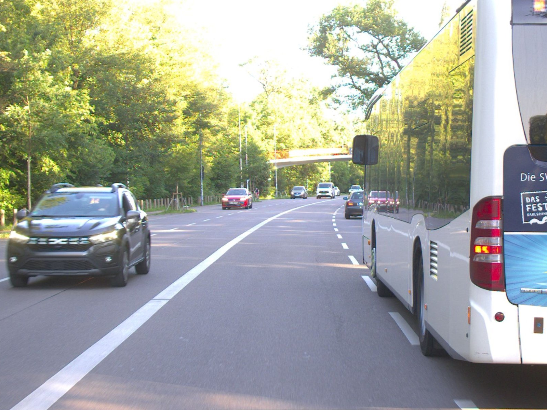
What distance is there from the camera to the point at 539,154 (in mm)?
6527

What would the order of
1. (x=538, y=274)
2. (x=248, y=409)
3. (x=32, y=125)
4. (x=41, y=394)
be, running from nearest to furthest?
(x=538, y=274) < (x=248, y=409) < (x=41, y=394) < (x=32, y=125)

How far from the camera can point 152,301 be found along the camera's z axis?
644 inches

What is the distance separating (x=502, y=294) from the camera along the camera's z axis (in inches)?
266

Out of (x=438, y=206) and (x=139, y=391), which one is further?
(x=438, y=206)

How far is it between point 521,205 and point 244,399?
10.3ft

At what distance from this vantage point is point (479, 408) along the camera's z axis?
8567mm

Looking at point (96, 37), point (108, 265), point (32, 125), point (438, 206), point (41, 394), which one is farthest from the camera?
point (96, 37)

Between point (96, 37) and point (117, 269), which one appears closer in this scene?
point (117, 269)

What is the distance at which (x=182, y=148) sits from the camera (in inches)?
2738

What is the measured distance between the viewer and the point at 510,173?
6.67 metres

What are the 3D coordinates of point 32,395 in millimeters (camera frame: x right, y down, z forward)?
(-1845, 1445, 8976)

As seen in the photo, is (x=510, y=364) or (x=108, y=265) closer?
(x=510, y=364)

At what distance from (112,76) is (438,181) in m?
58.9

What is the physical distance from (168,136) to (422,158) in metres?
60.8

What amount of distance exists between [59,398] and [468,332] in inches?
122

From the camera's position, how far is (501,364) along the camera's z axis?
667 centimetres

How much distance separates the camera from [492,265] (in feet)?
22.7

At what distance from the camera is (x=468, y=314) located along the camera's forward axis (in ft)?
26.4

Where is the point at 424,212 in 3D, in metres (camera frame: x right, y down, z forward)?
(1.43, 0.07, 11.08)

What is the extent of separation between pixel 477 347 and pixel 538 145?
65.2 inches

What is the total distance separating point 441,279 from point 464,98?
6.52 ft

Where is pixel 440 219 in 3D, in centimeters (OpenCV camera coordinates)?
(137, 12, 958)
